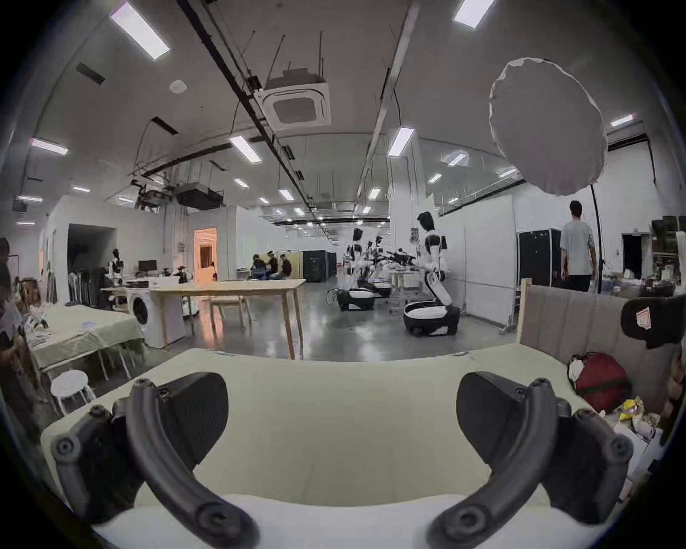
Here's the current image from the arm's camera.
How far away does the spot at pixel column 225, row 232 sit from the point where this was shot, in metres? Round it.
6.25 metres
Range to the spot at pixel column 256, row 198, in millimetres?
7949 millimetres
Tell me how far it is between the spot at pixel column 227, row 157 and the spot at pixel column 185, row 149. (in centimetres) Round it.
180 centimetres
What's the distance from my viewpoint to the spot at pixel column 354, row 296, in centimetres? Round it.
370 centimetres
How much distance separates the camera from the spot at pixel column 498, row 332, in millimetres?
2072 millimetres
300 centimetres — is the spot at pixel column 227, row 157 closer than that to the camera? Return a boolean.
false
